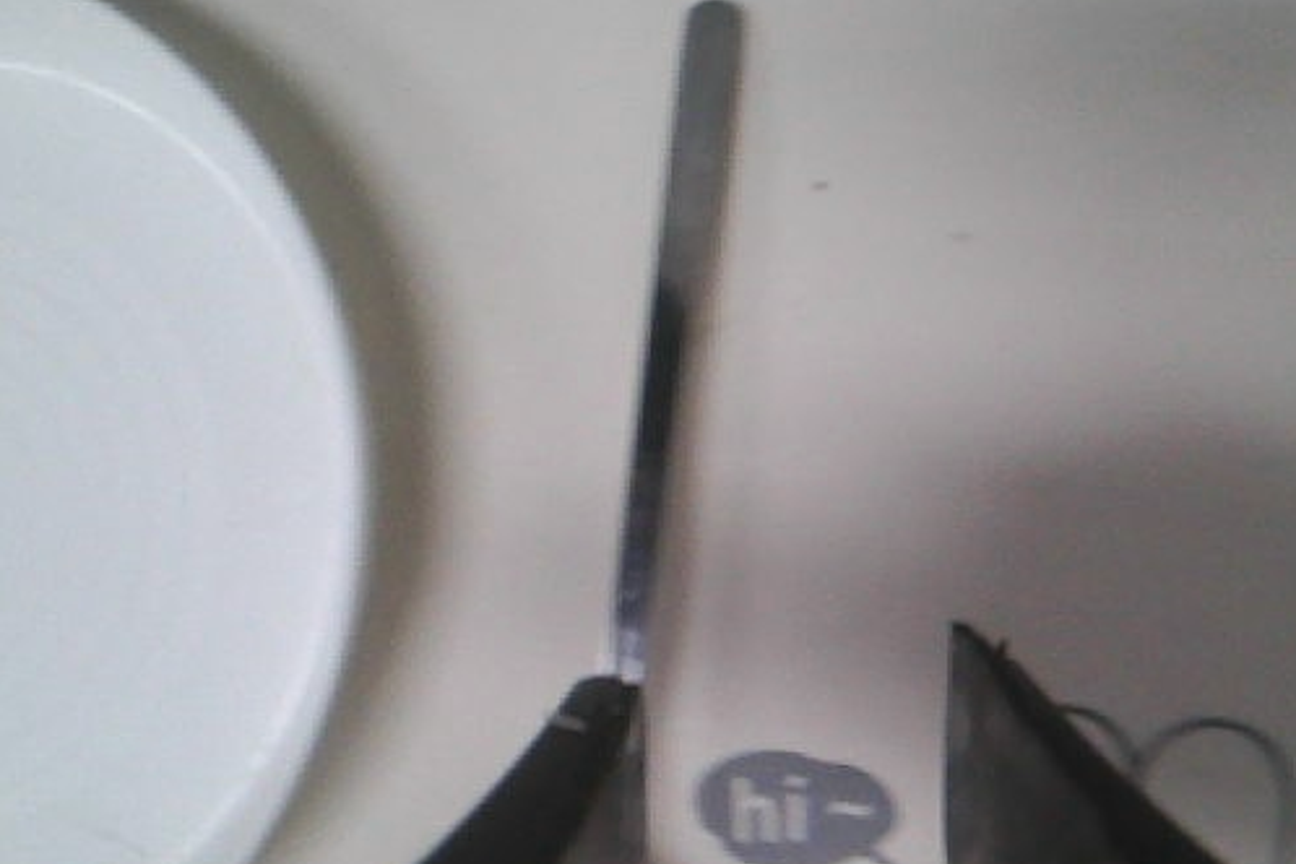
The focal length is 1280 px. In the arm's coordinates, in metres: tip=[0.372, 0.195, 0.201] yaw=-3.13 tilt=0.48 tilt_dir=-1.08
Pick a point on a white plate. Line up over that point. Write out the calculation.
White plate: pixel (157, 446)
Going straight down, the gripper lands at: (932, 654)
Error right in the image ≈ -0.126 m
Error up in the image ≈ 0.035 m
Image right, in the arm's axes = (cos(yaw), sin(yaw)) = (cos(-3.13), sin(-3.13)) = (-1.000, -0.012)
Image up, in the arm's axes = (-sin(yaw), cos(yaw)) = (0.012, -1.000)
Move = error right × image right + error up × image up = -0.126 × (-1.000, -0.012) + 0.035 × (0.012, -1.000) = (0.126, -0.033) m
New position = tip + move = (0.372, 0.195) + (0.126, -0.033) = (0.498, 0.162) m
Distance to move = √(0.126² + (-0.033)²) = 0.130 m
Lined up already (within 0.02 m)? 0.130 ≥ 0.02, so no
